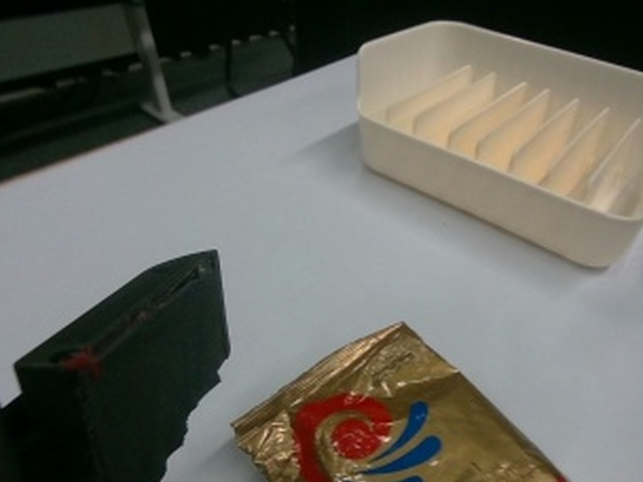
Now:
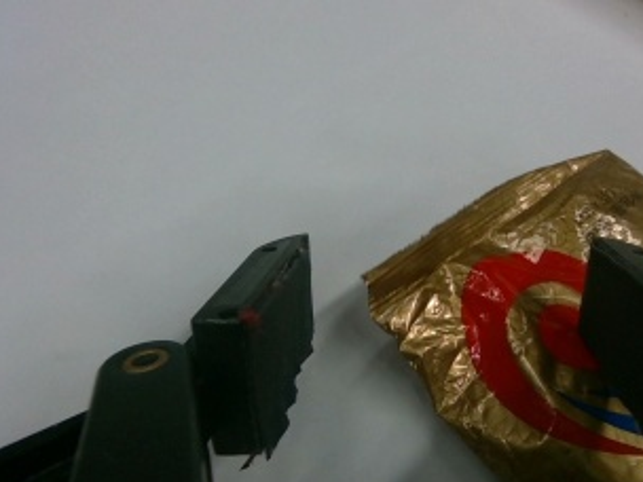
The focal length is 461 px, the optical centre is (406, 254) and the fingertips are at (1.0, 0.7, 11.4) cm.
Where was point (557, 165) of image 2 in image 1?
[369, 336]
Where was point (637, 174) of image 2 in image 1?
[417, 337]
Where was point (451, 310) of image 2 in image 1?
[287, 436]
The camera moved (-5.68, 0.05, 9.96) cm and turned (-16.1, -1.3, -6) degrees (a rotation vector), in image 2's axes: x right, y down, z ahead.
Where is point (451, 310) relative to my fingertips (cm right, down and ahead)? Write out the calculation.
In image 1: (287, 436)
Lens distortion: small
Corrected for the turn = (287, 436) rotated by (16.1, 1.3, 6) degrees = (295, 286)
Shift in x = 295 - 451 = -156 px
Pixels from centre = 295 - 406 = -111 px
Depth = (focal length · move right - pixels from centre · move ahead) / shift = (461 · (-5.68) - (-111) · 9.96) / (-156) = (-2618.48 - (-1105.56)) / (-156) = -1512.92 / (-156) = 9.7 cm
Right of the camera = (x - centre x) · depth / focal length = (451 - 406) · 9.7 / 461 = 0.9 cm
Down from the camera = (y - centre y) · depth / focal length = (310 - 254) · 9.7 / 461 = 1.2 cm
Offset = (right, down, depth) - fingertips = (0.9, 1.2, 9.7) - (1.0, 0.7, 11.4) = (-0.1, 0.5, -1.7) cm
Between the fingers? yes
